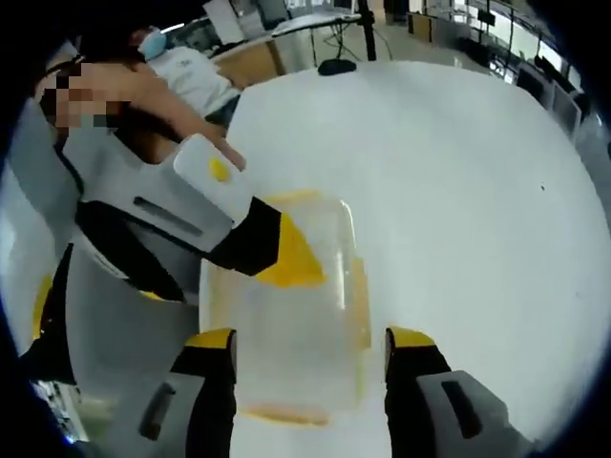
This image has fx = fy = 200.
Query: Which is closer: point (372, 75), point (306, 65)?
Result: point (372, 75)
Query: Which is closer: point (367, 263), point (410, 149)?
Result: point (367, 263)
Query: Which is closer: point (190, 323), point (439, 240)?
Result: point (439, 240)
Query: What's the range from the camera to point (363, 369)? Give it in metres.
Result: 0.160 m
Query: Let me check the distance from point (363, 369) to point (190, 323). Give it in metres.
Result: 0.229 m
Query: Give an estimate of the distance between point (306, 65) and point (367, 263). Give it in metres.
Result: 1.973 m
